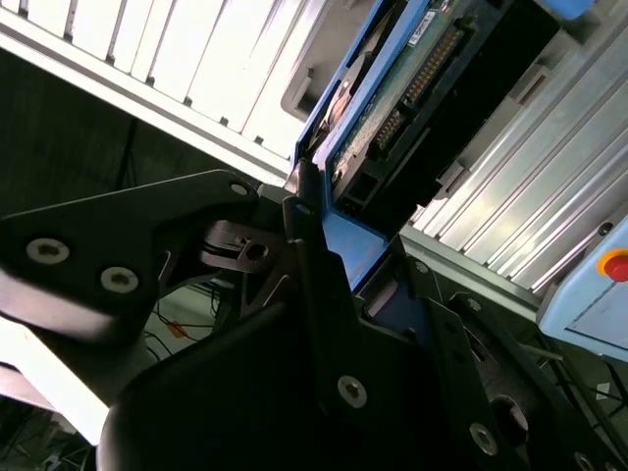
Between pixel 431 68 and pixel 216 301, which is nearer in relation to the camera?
pixel 431 68

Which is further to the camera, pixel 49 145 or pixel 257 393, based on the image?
pixel 49 145

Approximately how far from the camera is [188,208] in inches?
3.66

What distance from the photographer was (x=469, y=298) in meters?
0.12

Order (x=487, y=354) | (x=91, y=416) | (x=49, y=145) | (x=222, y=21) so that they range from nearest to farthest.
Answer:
(x=91, y=416)
(x=487, y=354)
(x=222, y=21)
(x=49, y=145)

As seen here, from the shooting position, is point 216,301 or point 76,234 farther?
point 216,301

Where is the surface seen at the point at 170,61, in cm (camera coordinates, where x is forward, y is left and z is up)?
(36.9, 13.6, 16.5)

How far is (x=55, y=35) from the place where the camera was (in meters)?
0.36

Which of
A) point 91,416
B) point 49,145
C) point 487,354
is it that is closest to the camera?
point 91,416

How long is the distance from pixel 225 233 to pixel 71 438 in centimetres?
230.2

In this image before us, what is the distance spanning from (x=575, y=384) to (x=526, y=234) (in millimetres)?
1398

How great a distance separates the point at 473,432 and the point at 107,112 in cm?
136.2

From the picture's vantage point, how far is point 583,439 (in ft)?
0.29

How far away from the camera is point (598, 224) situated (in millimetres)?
452

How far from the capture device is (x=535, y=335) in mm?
1585

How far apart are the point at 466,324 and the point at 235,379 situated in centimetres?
7.9

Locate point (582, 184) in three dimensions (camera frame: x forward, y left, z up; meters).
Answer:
(0.427, -0.299, 0.054)

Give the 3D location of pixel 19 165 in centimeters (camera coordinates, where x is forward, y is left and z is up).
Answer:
(128.9, 98.6, 22.8)

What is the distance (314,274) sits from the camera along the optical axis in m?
0.09

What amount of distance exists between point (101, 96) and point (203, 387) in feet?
1.35

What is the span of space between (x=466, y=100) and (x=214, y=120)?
33.0 cm

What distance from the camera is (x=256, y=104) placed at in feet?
1.28

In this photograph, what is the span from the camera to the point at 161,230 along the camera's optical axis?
0.09m
